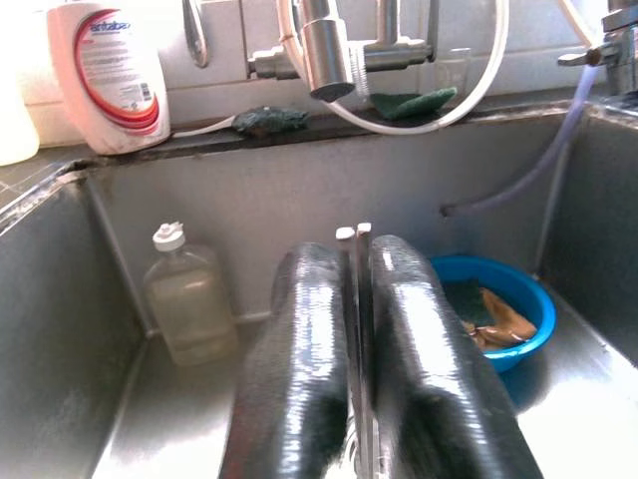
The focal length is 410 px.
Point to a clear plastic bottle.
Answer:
[185, 298]

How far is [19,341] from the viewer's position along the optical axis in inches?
10.83

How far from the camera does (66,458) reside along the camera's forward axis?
0.31 metres

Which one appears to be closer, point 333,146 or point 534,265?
point 333,146

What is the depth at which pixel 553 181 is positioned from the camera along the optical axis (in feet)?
1.49

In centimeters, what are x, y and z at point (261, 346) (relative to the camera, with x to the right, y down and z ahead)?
(-0.9, 1.7, 6.2)

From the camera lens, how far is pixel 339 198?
1.437ft

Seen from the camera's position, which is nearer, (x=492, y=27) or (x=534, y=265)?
(x=492, y=27)

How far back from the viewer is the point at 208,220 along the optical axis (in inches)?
16.96

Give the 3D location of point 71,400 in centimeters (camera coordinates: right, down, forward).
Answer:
(-20.6, 13.3, 32.2)

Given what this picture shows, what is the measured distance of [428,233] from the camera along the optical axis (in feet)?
1.56

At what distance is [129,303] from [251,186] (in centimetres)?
19.8

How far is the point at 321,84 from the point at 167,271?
0.27 metres

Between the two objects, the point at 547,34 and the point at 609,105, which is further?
the point at 547,34

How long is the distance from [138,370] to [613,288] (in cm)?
50.8

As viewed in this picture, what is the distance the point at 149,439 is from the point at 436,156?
40.5 cm

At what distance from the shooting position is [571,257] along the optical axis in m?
0.45

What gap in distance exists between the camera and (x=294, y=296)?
2.65 inches
